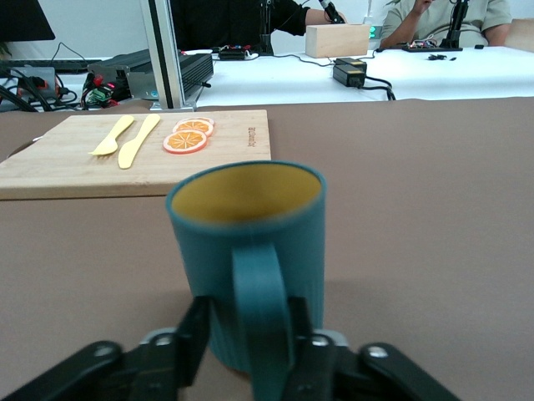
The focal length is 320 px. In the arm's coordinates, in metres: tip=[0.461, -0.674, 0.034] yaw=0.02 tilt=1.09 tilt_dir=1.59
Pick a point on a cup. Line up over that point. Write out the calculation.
Cup: at (246, 251)
Spot straight below the gripper: (249, 326)
Gap right in the image ~ 0.001 m
Gap up in the image ~ 0.002 m
Image right, in the arm's axes = (cos(yaw), sin(yaw)) = (cos(0.02), sin(0.02)) = (1.000, 0.020)
Image up, in the arm's axes = (-sin(yaw), cos(yaw)) = (-0.020, 1.000)
Move = gap right * image right + gap up * image up = 0.001 * (1.000, 0.020) + 0.002 * (-0.020, 1.000) = (0.001, 0.002) m
Goal = tip + move = (0.461, -0.674) + (0.001, 0.002) = (0.462, -0.672) m
Length of the move = sqrt(0.001**2 + 0.002**2) = 0.002 m
Lined up before the move (within 0.02 m)? 0.002 < 0.02, so yes
